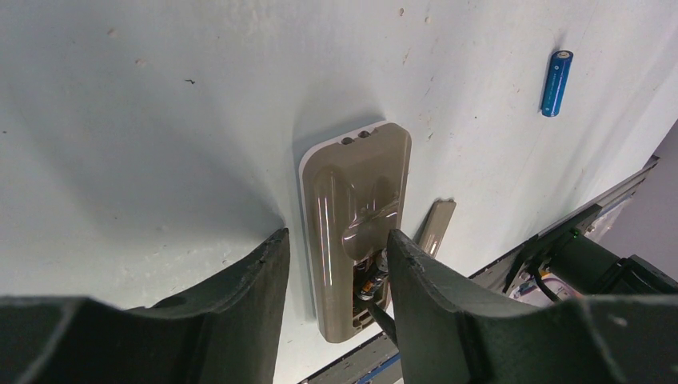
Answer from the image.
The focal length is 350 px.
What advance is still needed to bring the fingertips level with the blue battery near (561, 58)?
Something like 10.6 centimetres.
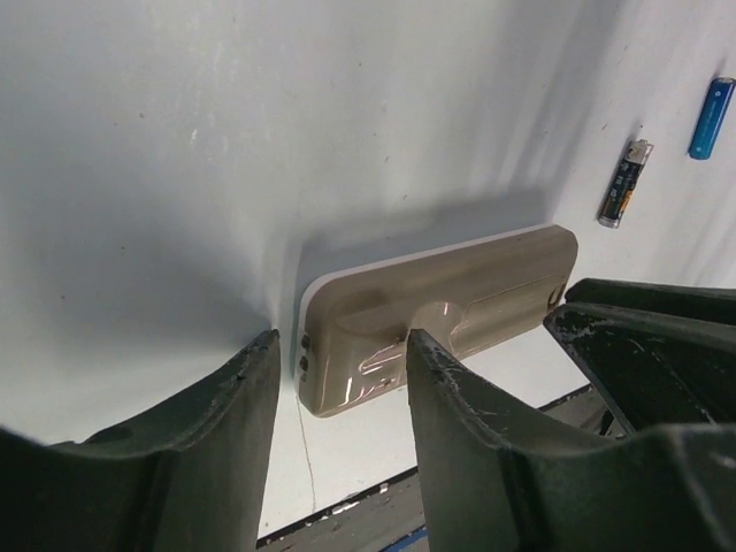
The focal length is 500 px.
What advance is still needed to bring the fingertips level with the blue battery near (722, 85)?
Something like 15.7 centimetres.
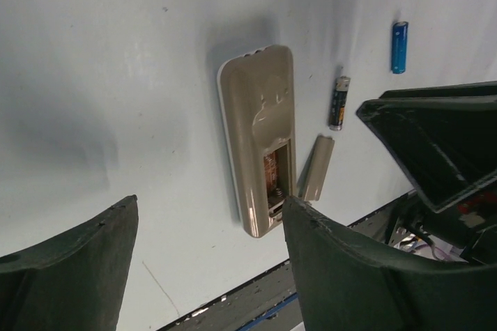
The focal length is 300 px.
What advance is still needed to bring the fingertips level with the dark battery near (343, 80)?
Something like 11.1 centimetres.
